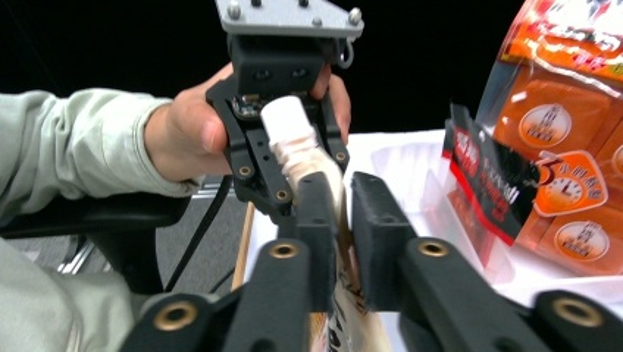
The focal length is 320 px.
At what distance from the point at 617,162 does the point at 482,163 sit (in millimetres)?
105

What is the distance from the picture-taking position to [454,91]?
90.9cm

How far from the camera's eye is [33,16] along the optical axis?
71.7 cm

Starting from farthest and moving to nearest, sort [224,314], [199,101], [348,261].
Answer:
1. [199,101]
2. [348,261]
3. [224,314]

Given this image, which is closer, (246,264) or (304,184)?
(304,184)

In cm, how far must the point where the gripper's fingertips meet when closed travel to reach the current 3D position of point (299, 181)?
1.4

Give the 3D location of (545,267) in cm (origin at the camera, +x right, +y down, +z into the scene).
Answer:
(22.3, 8.7, 30.1)

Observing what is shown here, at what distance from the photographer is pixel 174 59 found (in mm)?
779

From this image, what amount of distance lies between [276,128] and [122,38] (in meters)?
0.813

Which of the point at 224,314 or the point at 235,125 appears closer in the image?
the point at 224,314

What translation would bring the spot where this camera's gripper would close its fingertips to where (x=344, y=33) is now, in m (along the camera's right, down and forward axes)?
(0.007, -0.073, 0.035)

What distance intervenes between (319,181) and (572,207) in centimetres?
27.2

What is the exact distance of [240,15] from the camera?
0.466ft

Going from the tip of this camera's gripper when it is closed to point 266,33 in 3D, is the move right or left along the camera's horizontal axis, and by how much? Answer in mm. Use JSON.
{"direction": "left", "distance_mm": 29}

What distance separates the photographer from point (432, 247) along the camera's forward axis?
0.232 ft

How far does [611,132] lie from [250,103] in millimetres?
271

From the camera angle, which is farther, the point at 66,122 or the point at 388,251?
the point at 66,122

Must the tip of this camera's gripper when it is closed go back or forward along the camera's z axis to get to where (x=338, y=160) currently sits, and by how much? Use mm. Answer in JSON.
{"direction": "forward", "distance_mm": 52}

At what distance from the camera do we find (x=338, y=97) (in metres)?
0.195

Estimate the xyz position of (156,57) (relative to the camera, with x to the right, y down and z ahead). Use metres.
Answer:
(-0.379, -0.291, 0.779)

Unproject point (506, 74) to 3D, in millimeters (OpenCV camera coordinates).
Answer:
(172, -90, 279)

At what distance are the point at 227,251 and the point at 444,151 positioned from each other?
1085 millimetres

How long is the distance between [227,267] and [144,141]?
98.5cm

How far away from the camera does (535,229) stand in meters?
0.289

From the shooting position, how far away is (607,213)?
10.13 inches

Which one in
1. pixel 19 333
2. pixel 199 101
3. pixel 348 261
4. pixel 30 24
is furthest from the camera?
pixel 30 24

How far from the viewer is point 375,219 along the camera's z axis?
7.7 cm
